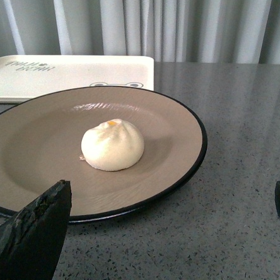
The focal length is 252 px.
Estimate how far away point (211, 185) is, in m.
0.251
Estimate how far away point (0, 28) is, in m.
0.673
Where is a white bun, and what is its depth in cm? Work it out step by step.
Pixel: (113, 145)
Edge pixels: (83, 153), (143, 138)
Span in the image = √((143 − 83)² + (153 − 138)²) = 62 px
Physical span ≈ 6.0 cm
Depth = focal length × physical span ÷ span in the image = 252 × 6.0 ÷ 62 = 24.4 cm
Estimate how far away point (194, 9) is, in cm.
60.9
